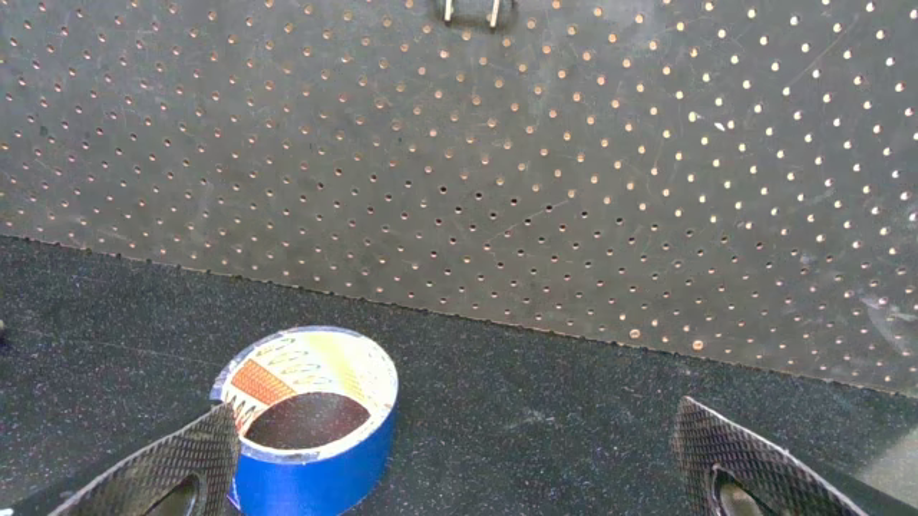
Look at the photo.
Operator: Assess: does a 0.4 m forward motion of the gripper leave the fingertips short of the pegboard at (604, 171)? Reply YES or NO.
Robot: NO
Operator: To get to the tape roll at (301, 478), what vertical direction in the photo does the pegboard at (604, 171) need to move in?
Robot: down
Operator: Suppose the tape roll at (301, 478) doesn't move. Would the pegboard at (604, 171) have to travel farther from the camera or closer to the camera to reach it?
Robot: closer
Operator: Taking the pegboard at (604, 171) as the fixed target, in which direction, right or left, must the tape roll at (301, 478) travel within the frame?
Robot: right
